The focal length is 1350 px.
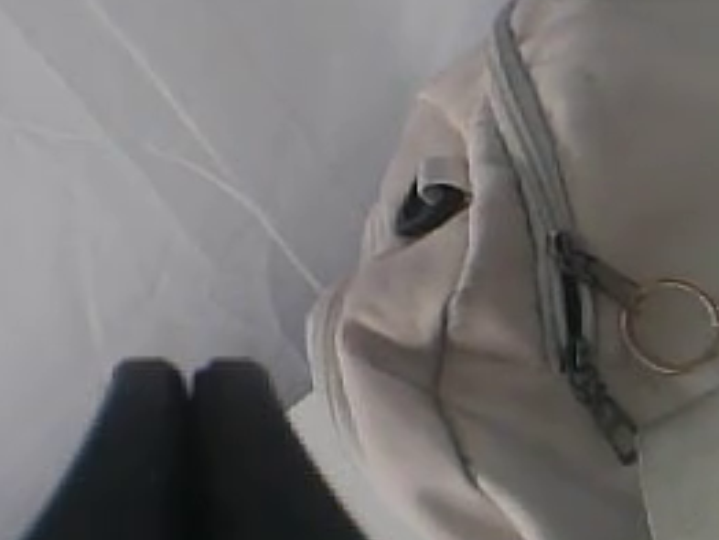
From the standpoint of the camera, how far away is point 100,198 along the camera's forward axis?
80.5cm

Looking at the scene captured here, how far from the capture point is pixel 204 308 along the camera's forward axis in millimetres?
850

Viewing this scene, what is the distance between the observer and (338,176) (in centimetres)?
85.4

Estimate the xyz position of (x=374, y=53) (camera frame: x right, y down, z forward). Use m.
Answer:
(0.010, -0.133, 0.834)

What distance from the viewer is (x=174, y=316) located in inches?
33.24

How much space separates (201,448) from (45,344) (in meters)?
0.74

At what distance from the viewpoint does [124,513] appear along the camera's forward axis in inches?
3.55

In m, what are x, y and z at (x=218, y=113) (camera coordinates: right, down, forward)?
(-0.085, -0.094, 0.817)

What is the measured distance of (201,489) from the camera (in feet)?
0.31

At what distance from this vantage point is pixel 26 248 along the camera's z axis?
79.6 cm

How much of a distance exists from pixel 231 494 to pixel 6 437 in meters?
0.76

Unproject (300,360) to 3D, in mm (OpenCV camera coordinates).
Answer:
(-38, 58, 881)

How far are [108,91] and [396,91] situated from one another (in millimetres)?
182

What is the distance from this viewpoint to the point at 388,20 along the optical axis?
2.724 feet

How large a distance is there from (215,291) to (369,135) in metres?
0.14

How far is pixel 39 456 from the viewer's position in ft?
2.74
